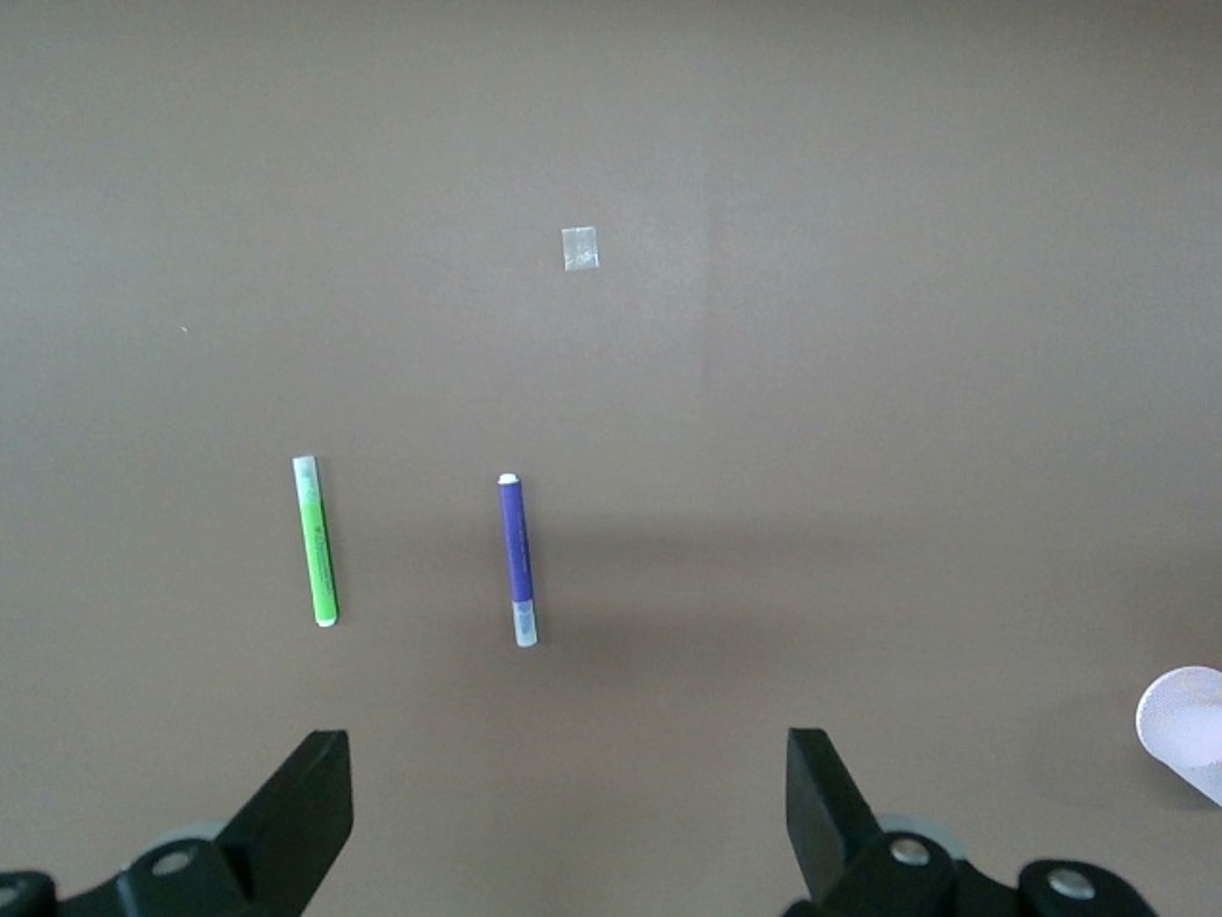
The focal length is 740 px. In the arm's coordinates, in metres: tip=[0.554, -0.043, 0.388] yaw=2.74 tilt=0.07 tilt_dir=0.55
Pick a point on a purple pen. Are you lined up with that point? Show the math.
Purple pen: pixel (510, 488)
Spot straight below the gripper: (625, 471)
Offset right in the picture ≈ -0.086 m
Offset up in the picture ≈ -0.009 m
Picture right, in the arm's axes = (cos(yaw), sin(yaw)) = (cos(2.74), sin(2.74)) = (-0.920, 0.391)
Picture up, in the arm's axes = (-sin(yaw), cos(yaw)) = (-0.391, -0.920)
Move = offset right × picture right + offset up × picture up = -0.086 × (-0.920, 0.391) + (-0.009) × (-0.391, -0.920) = (0.083, -0.025) m
Target = tip + move = (0.554, -0.043) + (0.083, -0.025) = (0.637, -0.068) m
Length of the move = √(0.083² + (-0.025)²) = 0.087 m
Lined up (within 0.02 m)? 0.087 ≥ 0.02, so no
